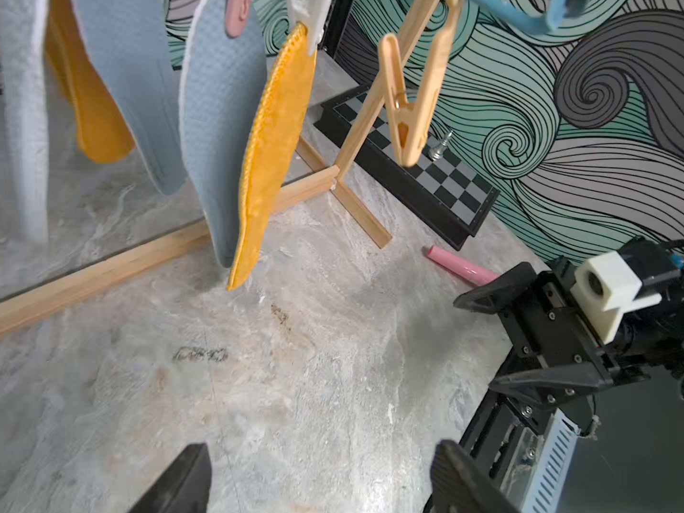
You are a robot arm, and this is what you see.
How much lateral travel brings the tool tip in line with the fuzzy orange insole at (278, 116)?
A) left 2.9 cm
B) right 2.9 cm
A)
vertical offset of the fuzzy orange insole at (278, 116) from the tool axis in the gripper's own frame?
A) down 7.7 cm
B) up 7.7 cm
B)
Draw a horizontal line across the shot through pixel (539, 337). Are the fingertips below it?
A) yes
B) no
A)
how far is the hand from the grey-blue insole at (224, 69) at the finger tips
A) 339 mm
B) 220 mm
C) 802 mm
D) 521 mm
B)
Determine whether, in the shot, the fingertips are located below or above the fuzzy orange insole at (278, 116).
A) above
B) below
B)
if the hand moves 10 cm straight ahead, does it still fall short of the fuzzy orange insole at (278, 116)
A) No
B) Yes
B)
